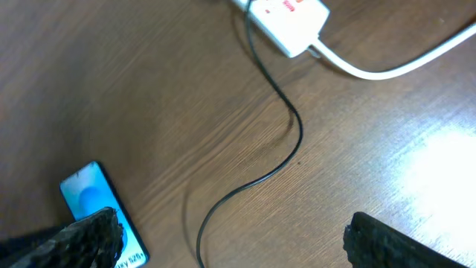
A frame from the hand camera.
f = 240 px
lateral move to align with the phone at pixel 88,190 ... Left by 8.3 inches.
end effector to the phone at pixel 88,190 axial ... 7.9 inches.
